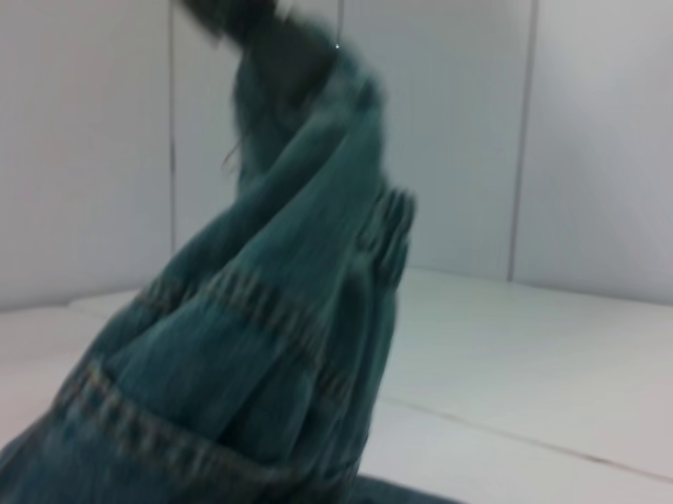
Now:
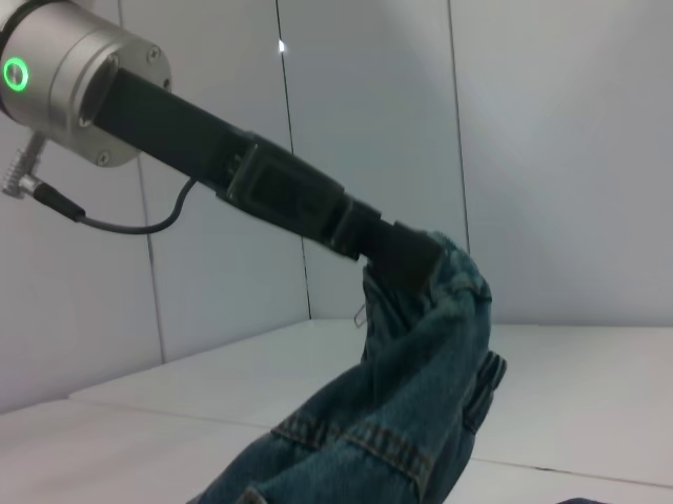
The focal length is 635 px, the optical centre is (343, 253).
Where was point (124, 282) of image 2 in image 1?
[139, 194]
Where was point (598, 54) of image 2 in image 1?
out of view
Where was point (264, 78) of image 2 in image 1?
out of view
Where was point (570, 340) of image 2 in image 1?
[616, 316]
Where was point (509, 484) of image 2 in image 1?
[556, 473]
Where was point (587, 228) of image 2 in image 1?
[653, 195]
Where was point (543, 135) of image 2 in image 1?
[619, 85]
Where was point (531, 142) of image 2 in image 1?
[604, 91]
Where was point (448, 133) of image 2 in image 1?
[510, 73]
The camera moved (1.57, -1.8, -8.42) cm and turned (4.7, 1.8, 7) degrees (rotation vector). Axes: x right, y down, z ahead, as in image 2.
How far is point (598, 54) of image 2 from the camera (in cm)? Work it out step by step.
Match in image 1: out of view, so can't triangulate
Depth by eye ≈ 97.7 cm
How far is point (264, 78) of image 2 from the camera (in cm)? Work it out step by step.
Match in image 1: out of view, so can't triangulate
Depth by eye ≈ 127.3 cm
